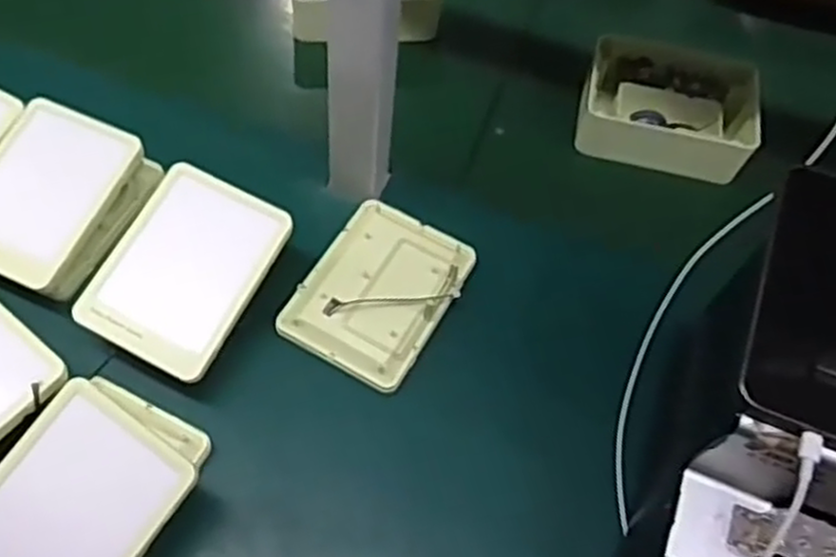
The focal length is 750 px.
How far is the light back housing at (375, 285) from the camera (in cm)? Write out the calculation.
Endpoints: (427, 225), (333, 366)
Physical size ≈ 12.5 cm
Apparent size = √((427 − 333)² + (366 − 225)²) = 169 px
Distance = focal length × physical size ÷ apparent size = 750 × 12.5 ÷ 169 = 55.5 cm
